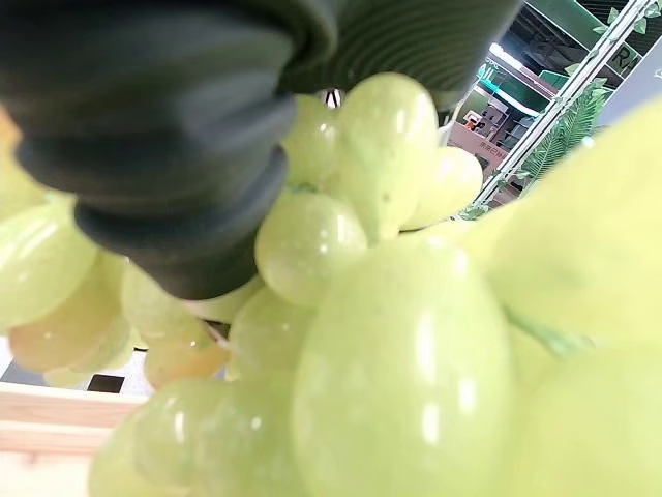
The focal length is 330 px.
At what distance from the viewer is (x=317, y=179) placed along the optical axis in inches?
2.94

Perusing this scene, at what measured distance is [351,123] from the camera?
65 millimetres

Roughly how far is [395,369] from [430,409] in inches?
0.41

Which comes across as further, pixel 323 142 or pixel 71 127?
pixel 323 142

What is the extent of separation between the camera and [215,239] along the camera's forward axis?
0.071 metres

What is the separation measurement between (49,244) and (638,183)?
0.112 m

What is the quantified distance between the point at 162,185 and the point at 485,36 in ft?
0.215

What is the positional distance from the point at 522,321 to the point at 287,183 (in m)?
0.055

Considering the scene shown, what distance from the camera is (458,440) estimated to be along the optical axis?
0.065 metres

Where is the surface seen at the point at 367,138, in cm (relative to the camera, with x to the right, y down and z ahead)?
(1.0, -2.5, 6.5)

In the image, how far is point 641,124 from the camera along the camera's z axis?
0.187ft

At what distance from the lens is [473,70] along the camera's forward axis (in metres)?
0.071

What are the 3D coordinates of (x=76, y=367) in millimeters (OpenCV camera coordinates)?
(-62, 27, 85)

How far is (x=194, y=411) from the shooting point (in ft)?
0.218

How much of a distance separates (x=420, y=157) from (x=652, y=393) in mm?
55

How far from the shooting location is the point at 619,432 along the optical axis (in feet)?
0.167

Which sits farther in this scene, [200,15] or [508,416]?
[508,416]

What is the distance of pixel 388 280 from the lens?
74 millimetres

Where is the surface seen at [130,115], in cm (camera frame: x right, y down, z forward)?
(-2.5, -2.0, 4.4)

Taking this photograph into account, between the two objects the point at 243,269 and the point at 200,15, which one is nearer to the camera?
the point at 200,15

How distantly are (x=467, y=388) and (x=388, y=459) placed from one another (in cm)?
2.1
